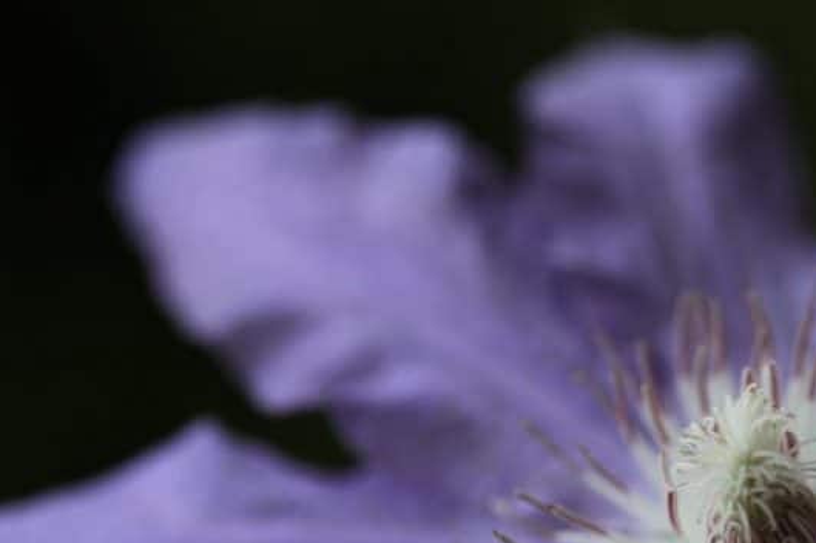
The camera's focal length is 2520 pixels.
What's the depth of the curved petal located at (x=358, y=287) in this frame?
about 19.2 centimeters
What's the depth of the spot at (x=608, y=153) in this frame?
about 19.8 centimeters
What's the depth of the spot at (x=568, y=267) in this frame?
about 18.9 centimeters
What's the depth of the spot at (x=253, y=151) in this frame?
about 20.2 centimeters
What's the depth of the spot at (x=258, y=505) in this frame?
about 18.2 centimeters
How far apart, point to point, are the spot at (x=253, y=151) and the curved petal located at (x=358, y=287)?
about 1.8 centimeters
